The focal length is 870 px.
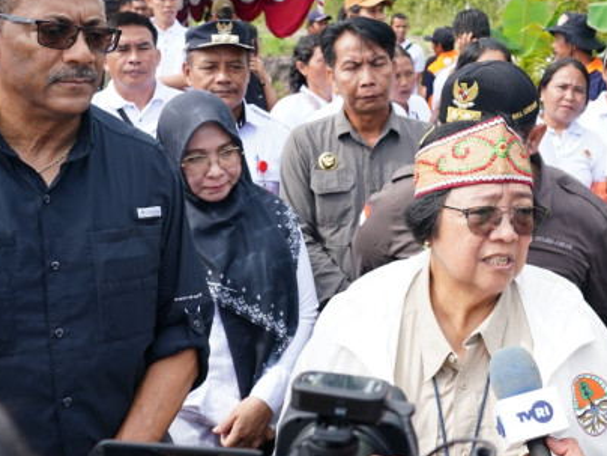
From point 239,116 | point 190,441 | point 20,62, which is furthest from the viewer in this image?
point 239,116

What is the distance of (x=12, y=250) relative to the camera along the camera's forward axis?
2032 millimetres

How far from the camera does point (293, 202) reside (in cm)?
400

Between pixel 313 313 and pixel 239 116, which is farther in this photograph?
pixel 239 116

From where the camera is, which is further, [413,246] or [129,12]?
[129,12]

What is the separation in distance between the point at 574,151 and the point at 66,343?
3.97m

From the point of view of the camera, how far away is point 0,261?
79.8 inches

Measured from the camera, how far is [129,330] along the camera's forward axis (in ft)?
6.97

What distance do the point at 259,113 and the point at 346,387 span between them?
140 inches

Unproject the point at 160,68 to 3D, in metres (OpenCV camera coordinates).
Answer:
(-1.18, -1.33, 7.26)

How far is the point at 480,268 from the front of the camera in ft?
7.07

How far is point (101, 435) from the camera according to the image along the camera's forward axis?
2.14 m

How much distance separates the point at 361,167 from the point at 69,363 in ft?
7.00

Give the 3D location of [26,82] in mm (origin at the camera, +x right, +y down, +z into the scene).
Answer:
(-632, -337, 2039)

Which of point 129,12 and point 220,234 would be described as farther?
point 129,12

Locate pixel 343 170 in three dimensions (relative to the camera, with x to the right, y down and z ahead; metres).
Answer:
(0.18, -0.26, 3.95)

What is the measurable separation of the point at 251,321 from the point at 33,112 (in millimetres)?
1193

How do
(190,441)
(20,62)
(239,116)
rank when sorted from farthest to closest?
(239,116) → (190,441) → (20,62)

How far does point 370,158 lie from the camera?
3980mm

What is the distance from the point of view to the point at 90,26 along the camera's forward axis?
2.08 m

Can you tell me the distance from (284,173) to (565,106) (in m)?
2.08

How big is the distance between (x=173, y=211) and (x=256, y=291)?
0.86 m

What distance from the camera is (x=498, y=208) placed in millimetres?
2171
